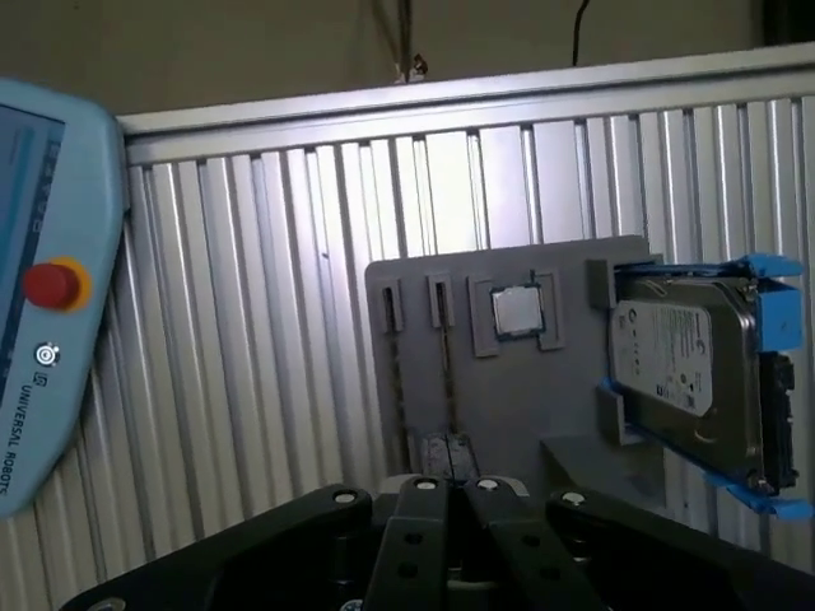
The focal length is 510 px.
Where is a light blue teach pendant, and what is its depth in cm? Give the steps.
Pixel: (32, 320)
Opposite edges: (64, 94), (64, 449)
Apparent size = 449 - 94 = 355 px
Physical size ≈ 24.2 cm
Distance = focal length · physical size / apparent size = 510 · 24.2 / 355 = 34.8 cm
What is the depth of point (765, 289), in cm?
21.6
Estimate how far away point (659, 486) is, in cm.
38.1
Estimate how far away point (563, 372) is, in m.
0.37
